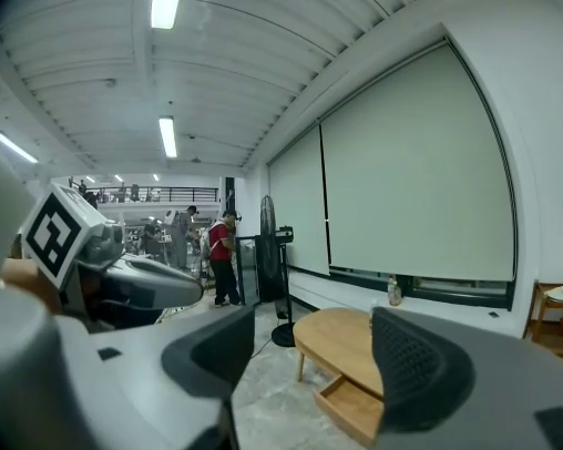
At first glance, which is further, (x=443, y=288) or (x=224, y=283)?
(x=224, y=283)

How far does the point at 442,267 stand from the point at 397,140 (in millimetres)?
1149

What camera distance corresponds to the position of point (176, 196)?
521.9cm

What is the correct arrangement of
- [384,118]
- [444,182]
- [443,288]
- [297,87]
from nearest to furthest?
1. [444,182]
2. [443,288]
3. [384,118]
4. [297,87]

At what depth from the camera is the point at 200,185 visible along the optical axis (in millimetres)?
5447

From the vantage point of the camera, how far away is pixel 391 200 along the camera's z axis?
4.204ft

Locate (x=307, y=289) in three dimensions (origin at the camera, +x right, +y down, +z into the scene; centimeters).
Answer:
(33.5, 87.4, 214.4)

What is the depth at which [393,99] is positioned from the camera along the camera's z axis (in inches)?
44.95

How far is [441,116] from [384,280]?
1.681 metres

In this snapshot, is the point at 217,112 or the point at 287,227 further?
the point at 217,112

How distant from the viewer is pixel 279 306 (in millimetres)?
2139

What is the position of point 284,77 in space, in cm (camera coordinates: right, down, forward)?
(-2.8, -186.1, 172.4)

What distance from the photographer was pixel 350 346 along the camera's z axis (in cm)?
70.4

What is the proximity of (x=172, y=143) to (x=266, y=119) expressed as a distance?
1.592m

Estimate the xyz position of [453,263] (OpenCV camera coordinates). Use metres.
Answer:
(1.235, 0.283, 0.823)

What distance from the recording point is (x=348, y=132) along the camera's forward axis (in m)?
1.664

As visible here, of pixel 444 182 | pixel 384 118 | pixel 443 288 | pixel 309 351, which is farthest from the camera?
pixel 384 118

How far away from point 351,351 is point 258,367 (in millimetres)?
895

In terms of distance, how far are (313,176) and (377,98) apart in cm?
125.8

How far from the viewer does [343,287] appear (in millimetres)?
1851

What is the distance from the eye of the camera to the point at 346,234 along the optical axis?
1765 millimetres

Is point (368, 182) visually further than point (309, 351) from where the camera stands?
Yes

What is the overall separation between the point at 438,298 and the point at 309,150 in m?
2.369
